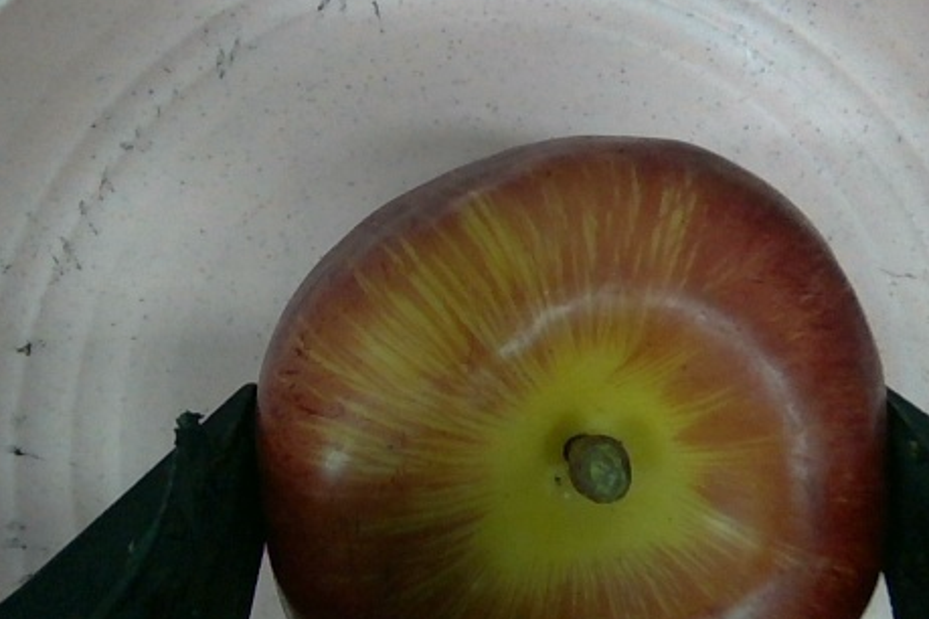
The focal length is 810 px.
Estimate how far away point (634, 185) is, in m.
0.086
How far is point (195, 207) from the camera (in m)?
0.147
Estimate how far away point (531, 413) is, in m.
0.081
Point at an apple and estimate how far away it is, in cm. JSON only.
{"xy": [571, 395], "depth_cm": 8.1}
